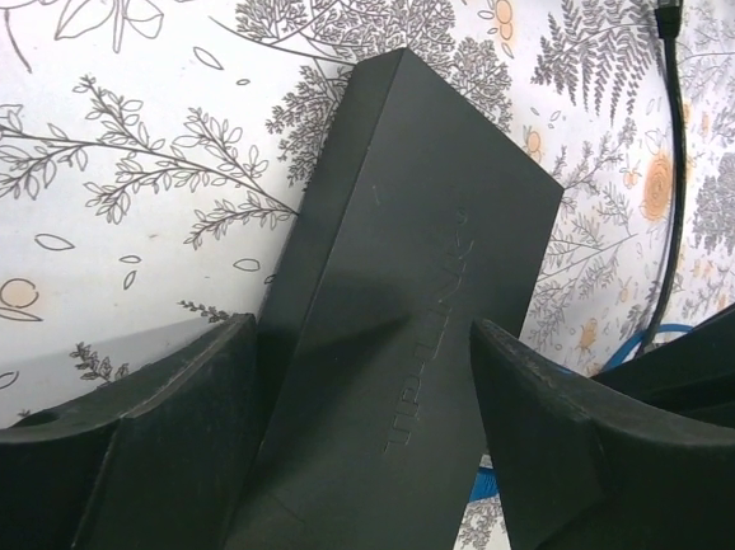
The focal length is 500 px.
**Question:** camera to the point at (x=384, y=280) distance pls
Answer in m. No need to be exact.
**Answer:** 0.15 m.

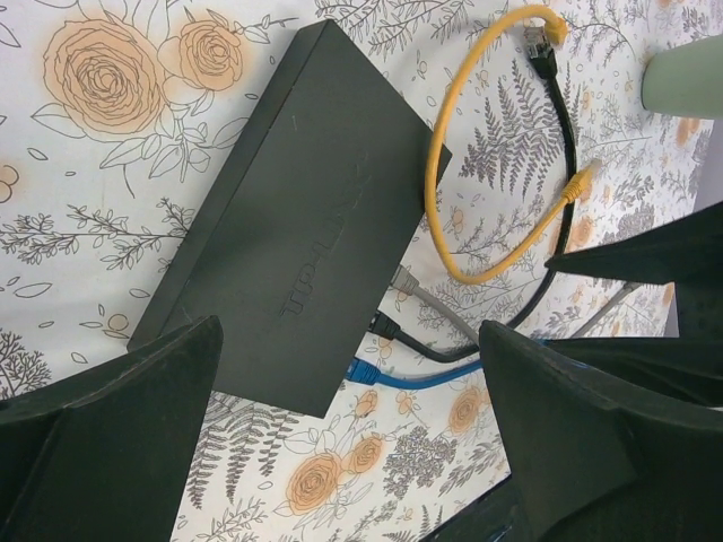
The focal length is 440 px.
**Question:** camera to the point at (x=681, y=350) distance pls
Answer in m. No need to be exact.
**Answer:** 0.20 m.

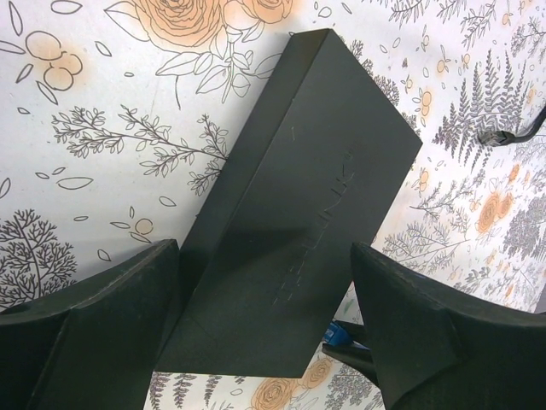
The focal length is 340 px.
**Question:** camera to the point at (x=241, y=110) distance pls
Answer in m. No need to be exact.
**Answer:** 0.15 m.

